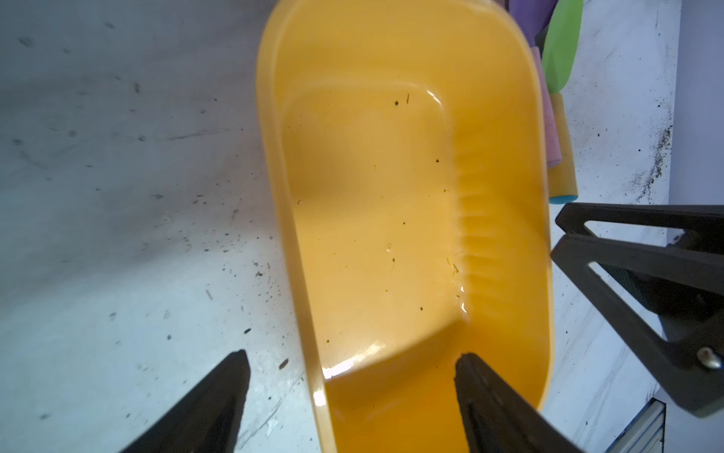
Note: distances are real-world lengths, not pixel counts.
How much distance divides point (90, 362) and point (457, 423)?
211 mm

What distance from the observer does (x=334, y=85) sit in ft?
0.52

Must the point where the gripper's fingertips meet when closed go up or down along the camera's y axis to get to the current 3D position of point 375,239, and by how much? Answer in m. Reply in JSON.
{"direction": "up", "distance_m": 0.040}

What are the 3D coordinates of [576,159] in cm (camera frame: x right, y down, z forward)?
(26.5, -7.2, 30.4)

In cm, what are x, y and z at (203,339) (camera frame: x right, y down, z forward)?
(-8.4, 5.9, 13.9)

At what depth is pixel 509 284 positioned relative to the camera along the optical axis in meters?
0.19

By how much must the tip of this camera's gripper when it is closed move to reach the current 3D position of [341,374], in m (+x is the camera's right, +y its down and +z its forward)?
(-0.010, 0.045, 0.077)

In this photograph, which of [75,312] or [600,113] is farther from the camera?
[600,113]

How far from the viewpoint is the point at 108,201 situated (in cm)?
11.9

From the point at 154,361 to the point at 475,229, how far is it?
8.79 inches

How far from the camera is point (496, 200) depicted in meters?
0.19

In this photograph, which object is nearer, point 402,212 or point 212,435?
point 212,435

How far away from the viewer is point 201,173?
0.13 meters

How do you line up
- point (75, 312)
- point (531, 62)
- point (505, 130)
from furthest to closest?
point (505, 130) → point (531, 62) → point (75, 312)

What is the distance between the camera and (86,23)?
11.2 cm

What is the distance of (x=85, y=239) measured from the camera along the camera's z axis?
0.380 ft

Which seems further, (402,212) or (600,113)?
(600,113)

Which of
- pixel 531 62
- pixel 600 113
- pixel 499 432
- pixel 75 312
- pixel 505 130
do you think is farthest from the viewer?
pixel 600 113

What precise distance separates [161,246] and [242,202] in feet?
0.14

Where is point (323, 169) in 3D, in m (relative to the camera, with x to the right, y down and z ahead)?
(-0.020, -0.031, 0.159)

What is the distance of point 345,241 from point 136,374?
0.414 ft

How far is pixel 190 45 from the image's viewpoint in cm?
12.9

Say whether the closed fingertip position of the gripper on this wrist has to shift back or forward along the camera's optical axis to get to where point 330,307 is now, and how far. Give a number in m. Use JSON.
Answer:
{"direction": "forward", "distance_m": 0.071}

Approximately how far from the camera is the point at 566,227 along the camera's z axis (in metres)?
0.17

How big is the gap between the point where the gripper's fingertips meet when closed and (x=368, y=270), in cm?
8.5

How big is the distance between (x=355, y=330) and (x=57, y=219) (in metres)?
0.16

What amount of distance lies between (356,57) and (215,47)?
75mm
